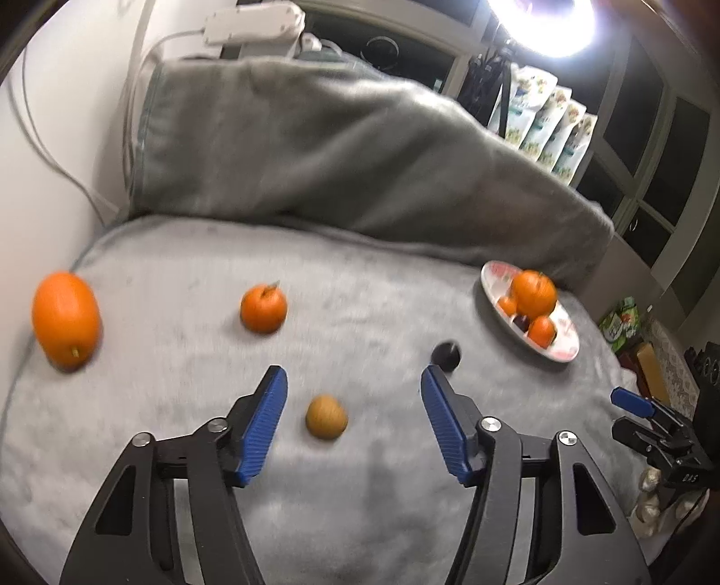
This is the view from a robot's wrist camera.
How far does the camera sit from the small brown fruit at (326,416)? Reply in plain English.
That's 0.155 metres.
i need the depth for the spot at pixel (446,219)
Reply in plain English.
That's 0.343 metres.
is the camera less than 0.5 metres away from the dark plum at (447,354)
Yes.
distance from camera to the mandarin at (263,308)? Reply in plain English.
About 0.197 metres from the camera.
